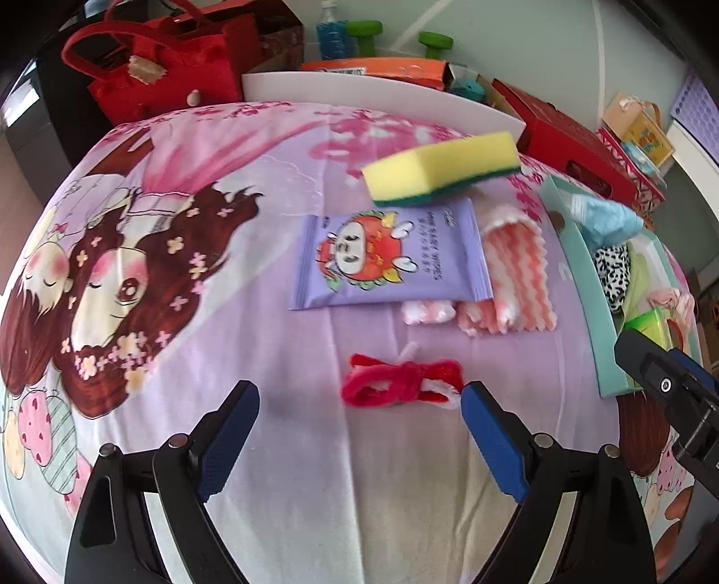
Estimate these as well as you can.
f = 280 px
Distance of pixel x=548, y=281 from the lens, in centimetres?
18.6 cm
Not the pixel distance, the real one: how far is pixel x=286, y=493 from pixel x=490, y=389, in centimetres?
12.2 cm
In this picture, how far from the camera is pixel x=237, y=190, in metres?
0.188 m
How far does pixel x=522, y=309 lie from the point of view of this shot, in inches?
6.5 in
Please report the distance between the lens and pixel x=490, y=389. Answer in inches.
5.6 in
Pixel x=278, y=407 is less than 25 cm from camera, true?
yes
